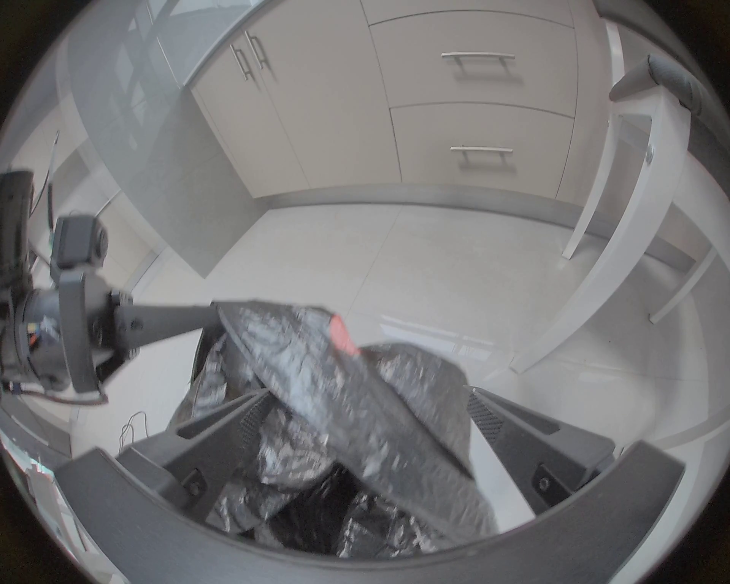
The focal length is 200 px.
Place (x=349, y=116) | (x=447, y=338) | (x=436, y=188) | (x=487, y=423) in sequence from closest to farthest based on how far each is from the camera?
(x=487, y=423) < (x=447, y=338) < (x=349, y=116) < (x=436, y=188)

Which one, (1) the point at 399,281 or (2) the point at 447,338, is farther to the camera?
(1) the point at 399,281

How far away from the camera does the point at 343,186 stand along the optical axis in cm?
69.4

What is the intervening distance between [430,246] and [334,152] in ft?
1.40

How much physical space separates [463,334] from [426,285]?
0.476 feet

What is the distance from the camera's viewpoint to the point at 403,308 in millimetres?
432

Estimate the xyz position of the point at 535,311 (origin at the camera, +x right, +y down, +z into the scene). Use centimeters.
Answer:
(36.2, 4.1, 33.9)

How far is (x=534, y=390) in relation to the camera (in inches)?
10.25

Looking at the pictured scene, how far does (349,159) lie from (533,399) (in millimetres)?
761

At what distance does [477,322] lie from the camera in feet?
1.20

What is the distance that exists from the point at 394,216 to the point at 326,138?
0.34 metres

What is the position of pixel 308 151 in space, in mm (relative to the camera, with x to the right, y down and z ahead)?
(-194, -482, 573)

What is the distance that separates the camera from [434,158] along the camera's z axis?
45.5 centimetres

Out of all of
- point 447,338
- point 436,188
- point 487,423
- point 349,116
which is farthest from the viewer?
point 436,188

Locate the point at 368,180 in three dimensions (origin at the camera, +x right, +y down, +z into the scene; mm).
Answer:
(12, -367, 596)

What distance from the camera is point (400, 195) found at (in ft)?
2.14

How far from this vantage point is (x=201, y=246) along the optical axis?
2.350 feet

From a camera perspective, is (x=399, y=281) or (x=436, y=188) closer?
(x=399, y=281)

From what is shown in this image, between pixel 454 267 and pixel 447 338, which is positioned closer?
pixel 447 338

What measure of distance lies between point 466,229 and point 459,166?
18.0cm

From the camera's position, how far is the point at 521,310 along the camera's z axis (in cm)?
35.1

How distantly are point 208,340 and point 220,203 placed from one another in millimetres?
958

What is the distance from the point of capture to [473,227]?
52.6cm
